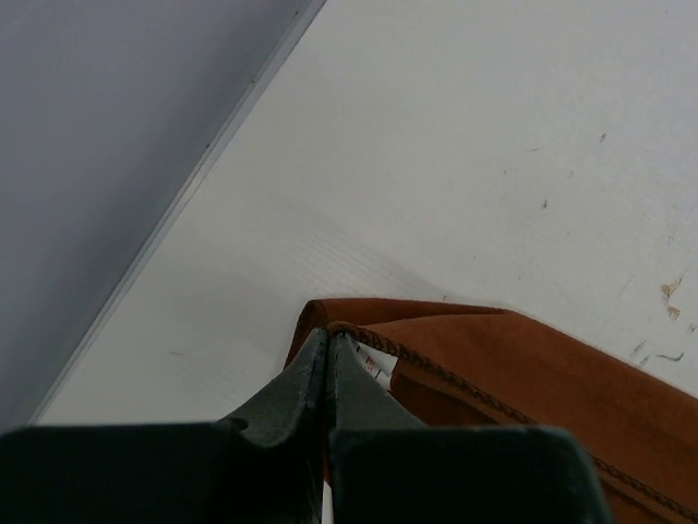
The distance between the camera and the spot at pixel [601, 255] comes out to 27 cm.
The distance between the camera and the spot at pixel [168, 102] comes out to 27 cm.
The distance between the camera and the spot at pixel [46, 248] comes out to 25 cm.
The distance between the camera and the spot at pixel [624, 438] comes out to 25 cm.
The distance between the camera and the spot at pixel [481, 320] comes out to 26 cm.
The distance between the camera and the spot at pixel [272, 213] comes out to 28 cm.
